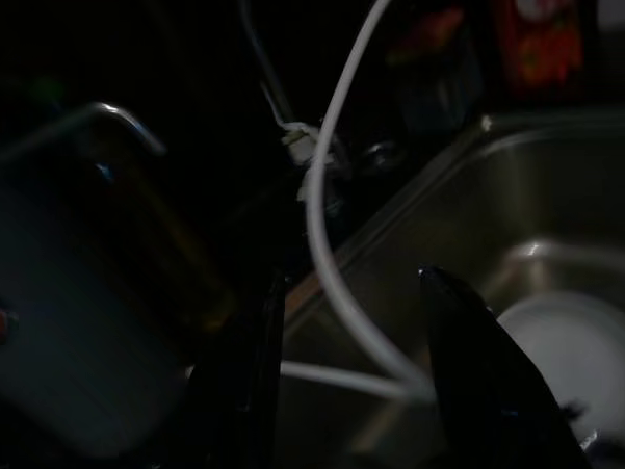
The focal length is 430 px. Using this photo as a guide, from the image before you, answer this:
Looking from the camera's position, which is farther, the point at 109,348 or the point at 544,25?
the point at 544,25

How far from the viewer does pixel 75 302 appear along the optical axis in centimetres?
29.8

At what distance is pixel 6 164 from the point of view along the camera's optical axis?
26.7cm

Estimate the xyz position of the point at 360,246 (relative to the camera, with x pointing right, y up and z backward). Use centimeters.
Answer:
(5.5, -1.4, -48.9)

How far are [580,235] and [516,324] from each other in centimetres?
19.4

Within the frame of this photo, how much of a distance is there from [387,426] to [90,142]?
0.425 m

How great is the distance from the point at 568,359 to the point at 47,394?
48.2 centimetres

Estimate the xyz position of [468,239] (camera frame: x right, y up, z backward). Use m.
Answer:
(0.214, -0.007, -0.579)

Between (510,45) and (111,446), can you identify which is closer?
(111,446)

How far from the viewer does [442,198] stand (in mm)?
545

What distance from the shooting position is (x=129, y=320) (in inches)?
13.15

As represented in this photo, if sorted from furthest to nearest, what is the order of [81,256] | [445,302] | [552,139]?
[552,139] > [81,256] > [445,302]

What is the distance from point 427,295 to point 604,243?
1.887 ft

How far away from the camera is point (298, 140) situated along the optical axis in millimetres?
470

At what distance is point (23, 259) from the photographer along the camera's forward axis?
27.3 cm

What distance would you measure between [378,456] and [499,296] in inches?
10.73

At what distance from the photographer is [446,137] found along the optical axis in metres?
0.582

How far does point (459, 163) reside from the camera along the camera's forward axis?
1.829 ft

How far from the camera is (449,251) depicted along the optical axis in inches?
22.21

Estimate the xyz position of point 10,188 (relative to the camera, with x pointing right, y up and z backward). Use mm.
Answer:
(-189, 29, -268)

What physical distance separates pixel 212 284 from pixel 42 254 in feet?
0.550

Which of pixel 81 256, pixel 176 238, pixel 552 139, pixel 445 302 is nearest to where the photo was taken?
pixel 445 302

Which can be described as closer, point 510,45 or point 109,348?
point 109,348
